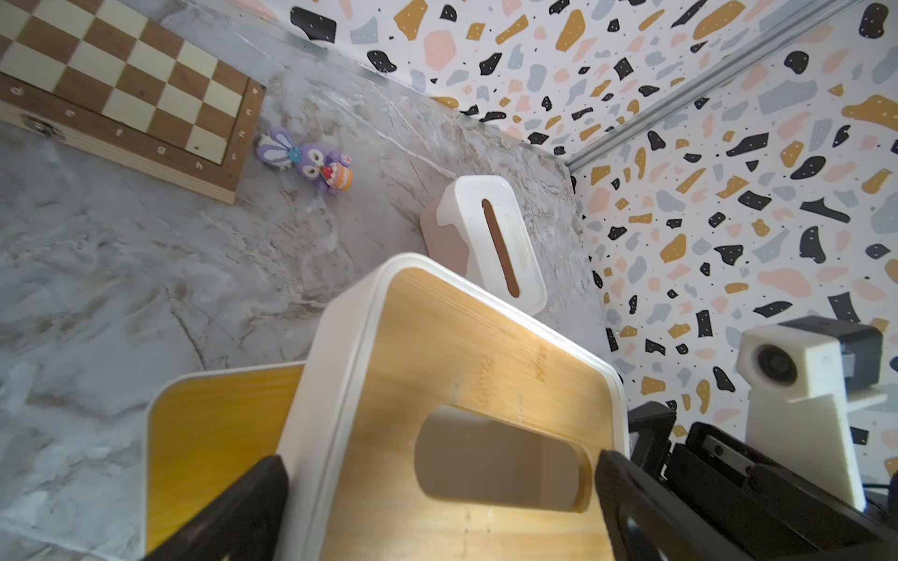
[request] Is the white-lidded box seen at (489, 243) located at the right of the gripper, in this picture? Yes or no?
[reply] yes
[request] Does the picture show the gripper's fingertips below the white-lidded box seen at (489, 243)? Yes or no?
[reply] yes
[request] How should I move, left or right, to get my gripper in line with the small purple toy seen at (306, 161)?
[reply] left
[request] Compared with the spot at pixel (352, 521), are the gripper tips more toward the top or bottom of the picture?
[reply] top
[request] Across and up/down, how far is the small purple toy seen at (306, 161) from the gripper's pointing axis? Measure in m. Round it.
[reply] 0.15 m left, then 0.05 m up
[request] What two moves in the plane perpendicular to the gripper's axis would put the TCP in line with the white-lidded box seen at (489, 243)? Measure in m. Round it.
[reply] 0.06 m right, then 0.04 m down
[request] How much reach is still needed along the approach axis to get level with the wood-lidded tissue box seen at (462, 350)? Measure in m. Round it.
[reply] about 0.04 m
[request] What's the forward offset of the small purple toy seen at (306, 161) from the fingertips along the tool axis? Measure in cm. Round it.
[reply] about 30 cm
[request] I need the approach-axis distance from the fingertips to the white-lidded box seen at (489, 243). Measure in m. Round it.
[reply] about 0.33 m
